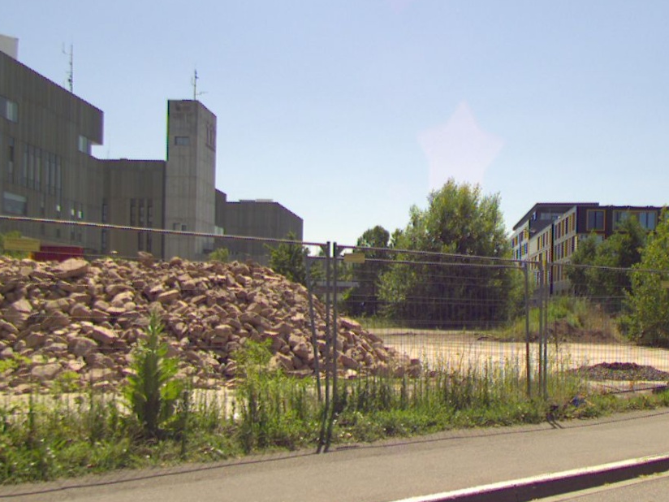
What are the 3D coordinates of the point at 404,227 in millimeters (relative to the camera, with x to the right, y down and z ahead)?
(4609, -1410, 52297)

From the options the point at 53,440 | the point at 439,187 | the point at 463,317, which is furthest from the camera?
the point at 439,187

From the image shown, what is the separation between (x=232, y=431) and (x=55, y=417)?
63.2 inches

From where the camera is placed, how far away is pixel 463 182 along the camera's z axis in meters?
51.3

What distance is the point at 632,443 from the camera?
27.4ft

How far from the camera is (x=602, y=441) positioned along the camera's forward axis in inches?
333

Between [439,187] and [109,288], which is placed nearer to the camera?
[109,288]

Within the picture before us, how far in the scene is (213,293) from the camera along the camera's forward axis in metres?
15.9

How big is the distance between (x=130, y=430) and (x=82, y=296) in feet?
27.5

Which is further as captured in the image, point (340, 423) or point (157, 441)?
point (340, 423)

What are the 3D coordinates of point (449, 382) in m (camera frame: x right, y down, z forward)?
(1.42, 1.56, 9.72)

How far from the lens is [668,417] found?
34.3 ft

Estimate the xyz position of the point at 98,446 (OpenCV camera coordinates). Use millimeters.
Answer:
(-1979, 1594, 6872)

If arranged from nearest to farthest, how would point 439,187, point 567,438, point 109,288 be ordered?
point 567,438, point 109,288, point 439,187

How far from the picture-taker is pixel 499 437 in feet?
27.9

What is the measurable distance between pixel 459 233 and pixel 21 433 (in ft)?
139

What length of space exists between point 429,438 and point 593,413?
339cm

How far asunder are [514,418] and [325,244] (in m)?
3.20

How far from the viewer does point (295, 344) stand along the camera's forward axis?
50.3 ft

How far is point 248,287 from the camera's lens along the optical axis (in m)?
16.4

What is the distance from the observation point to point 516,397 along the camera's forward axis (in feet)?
33.1

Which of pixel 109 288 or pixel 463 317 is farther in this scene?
pixel 463 317

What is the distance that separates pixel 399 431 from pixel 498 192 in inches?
1696
